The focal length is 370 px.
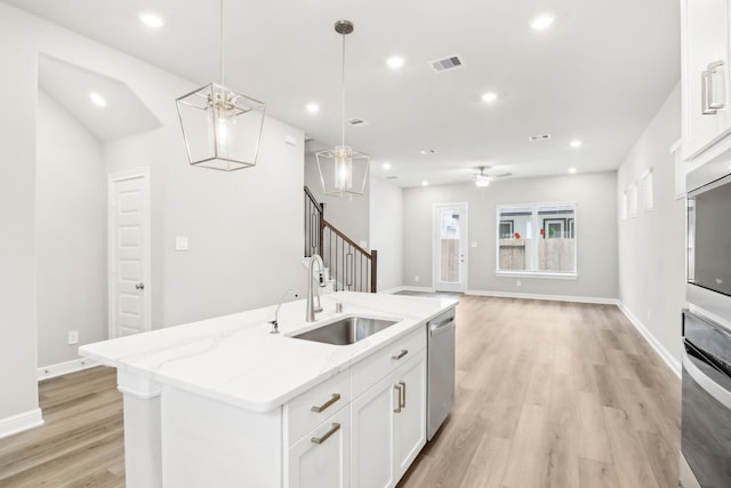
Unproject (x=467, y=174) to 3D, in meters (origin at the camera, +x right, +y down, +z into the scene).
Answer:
(2.25, -1.54, 8.10)

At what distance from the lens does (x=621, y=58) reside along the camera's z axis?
314cm

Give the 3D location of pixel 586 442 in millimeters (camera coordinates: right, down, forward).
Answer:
(1449, 1303, 2410)

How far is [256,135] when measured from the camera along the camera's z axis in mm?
4363

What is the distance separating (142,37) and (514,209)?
7977mm

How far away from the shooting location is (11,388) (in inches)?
98.8

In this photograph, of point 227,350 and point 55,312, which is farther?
point 55,312

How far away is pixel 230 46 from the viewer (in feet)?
9.86

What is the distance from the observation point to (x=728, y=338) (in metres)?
0.96

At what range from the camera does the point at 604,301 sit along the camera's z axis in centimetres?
780

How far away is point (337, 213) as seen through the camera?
24.1ft

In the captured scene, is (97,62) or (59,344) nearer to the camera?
(97,62)

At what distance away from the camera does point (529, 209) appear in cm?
862

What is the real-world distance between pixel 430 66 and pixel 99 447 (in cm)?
381

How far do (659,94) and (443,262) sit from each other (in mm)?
6171

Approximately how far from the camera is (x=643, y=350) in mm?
4441

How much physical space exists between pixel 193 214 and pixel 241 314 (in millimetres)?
1957

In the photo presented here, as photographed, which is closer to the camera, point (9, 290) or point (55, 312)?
point (9, 290)

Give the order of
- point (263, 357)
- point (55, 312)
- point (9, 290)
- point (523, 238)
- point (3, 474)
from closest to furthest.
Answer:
1. point (263, 357)
2. point (3, 474)
3. point (9, 290)
4. point (55, 312)
5. point (523, 238)

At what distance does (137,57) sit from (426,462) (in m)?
3.88

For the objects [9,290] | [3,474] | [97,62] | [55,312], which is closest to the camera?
[3,474]

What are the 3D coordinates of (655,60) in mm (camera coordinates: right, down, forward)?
(2474, -1571, 3141)

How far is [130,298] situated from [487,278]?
24.6 feet
